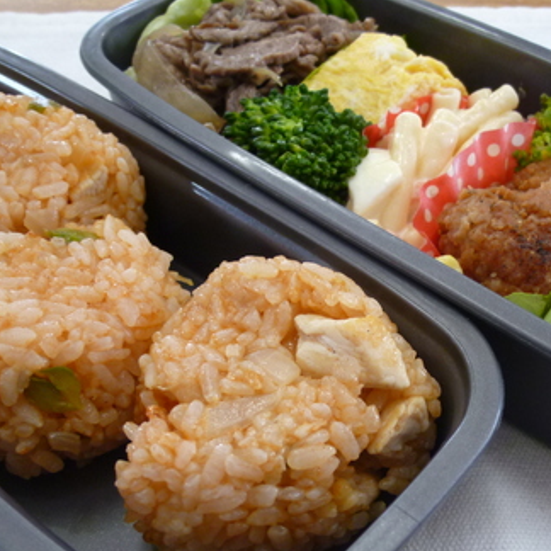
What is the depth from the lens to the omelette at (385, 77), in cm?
22.2
